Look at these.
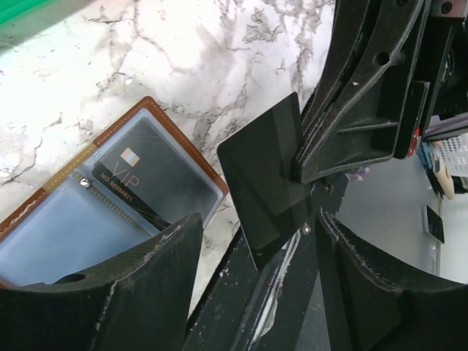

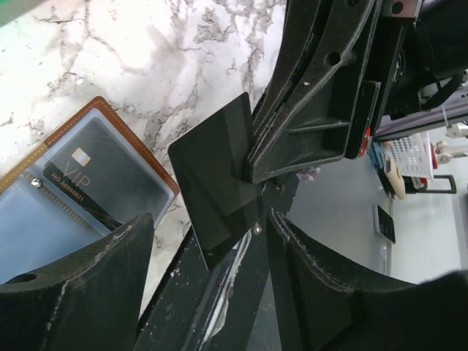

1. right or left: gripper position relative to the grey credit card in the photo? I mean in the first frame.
right
